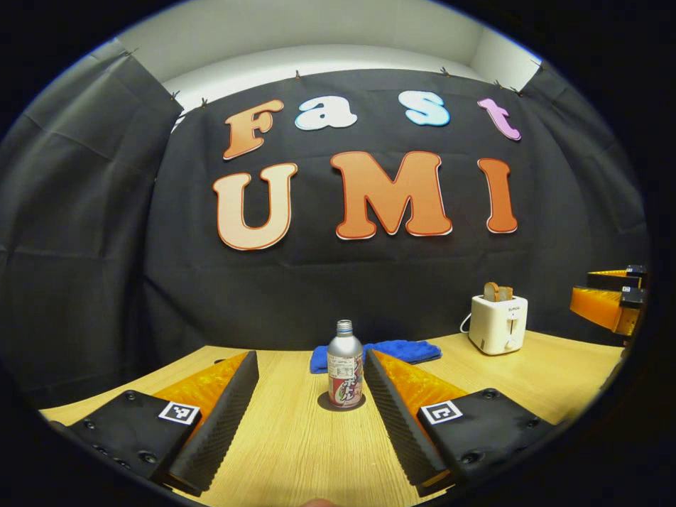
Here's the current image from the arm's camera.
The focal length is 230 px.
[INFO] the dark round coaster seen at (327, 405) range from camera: 31.1 cm.
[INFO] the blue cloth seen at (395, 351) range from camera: 50.8 cm.
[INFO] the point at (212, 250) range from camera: 61.8 cm.
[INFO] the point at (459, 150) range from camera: 67.5 cm.
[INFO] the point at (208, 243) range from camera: 62.4 cm.
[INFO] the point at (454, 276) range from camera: 62.3 cm.
